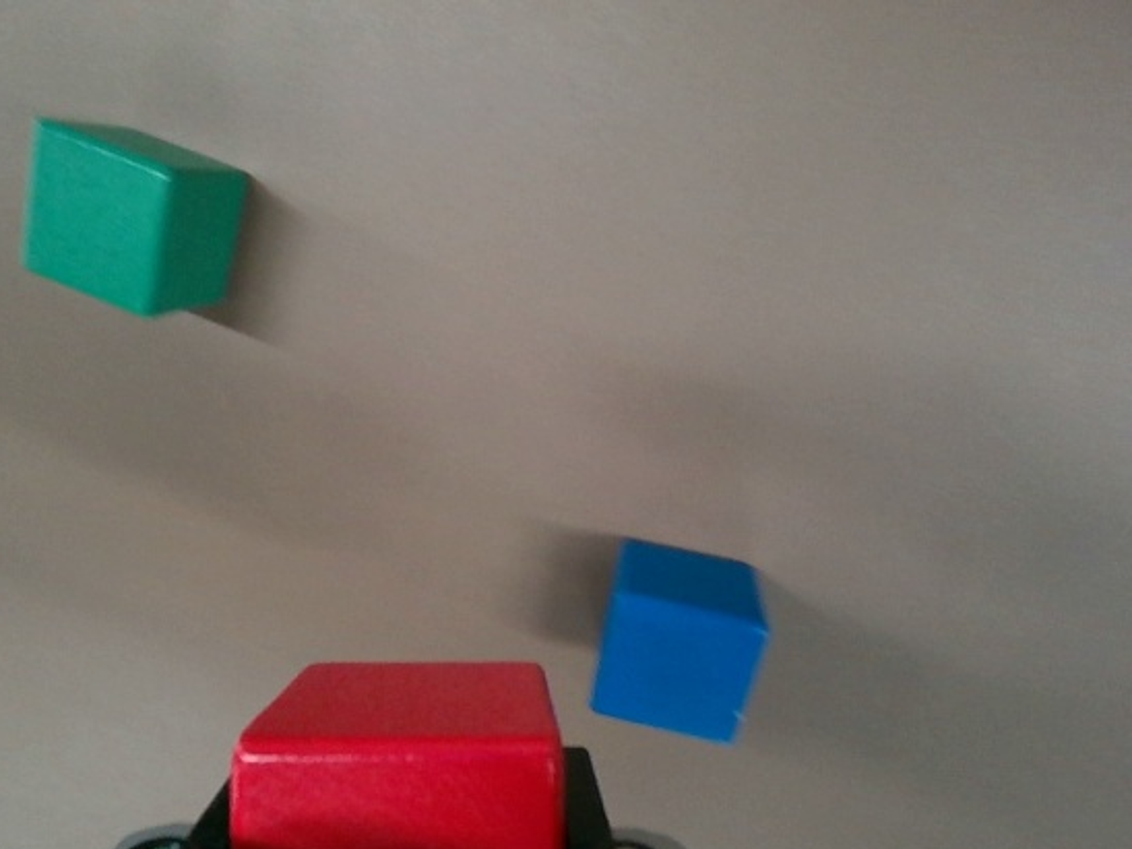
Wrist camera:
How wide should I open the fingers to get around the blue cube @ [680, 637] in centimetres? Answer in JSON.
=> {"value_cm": 5.2}
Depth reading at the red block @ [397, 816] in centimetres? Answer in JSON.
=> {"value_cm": 11.9}
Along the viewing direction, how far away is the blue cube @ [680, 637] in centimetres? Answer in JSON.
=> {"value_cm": 26.2}
